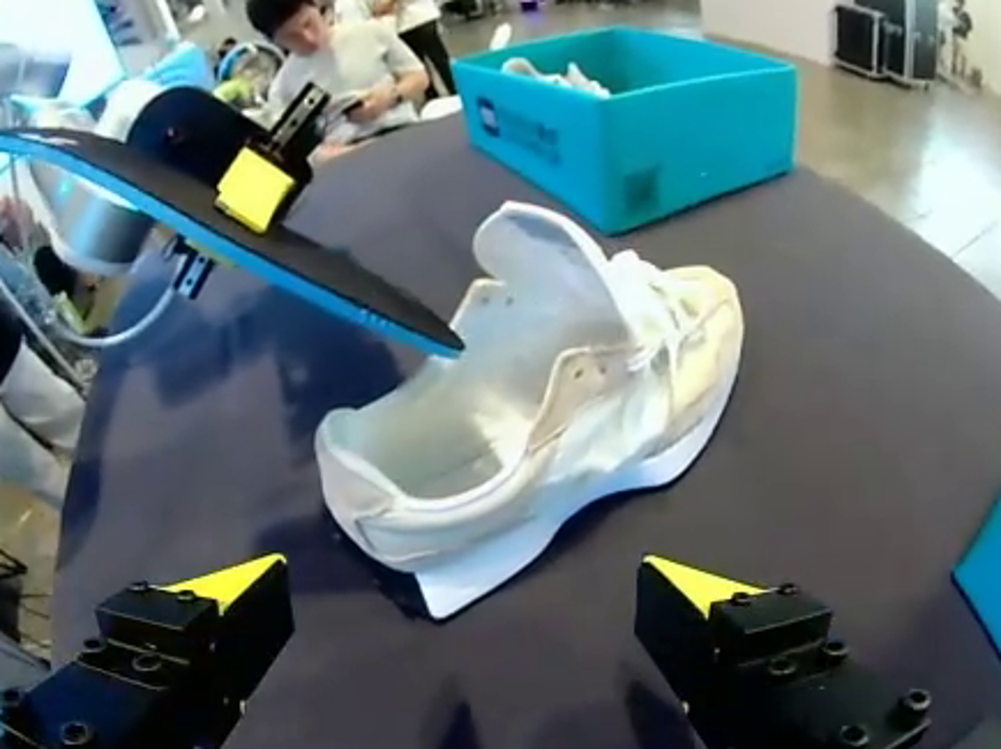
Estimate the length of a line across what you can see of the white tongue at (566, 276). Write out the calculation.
True size ≈ 8.1 cm
Opposite edges: (492, 215), (636, 334)
Size in pixels = sqrt((636 - 492)^2 + (334 - 215)^2) = 187 px
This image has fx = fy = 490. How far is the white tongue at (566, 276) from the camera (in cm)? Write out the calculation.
Depth = focal length * true size / size in pixels = 490 * 8.1 / 187 = 21.2 cm
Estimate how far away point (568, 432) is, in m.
0.207
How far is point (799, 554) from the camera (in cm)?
21.5
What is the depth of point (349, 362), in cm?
40.8
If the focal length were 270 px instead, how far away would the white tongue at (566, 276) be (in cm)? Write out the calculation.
Depth = focal length * true size / size in pixels = 270 * 8.1 / 187 = 11.7 cm
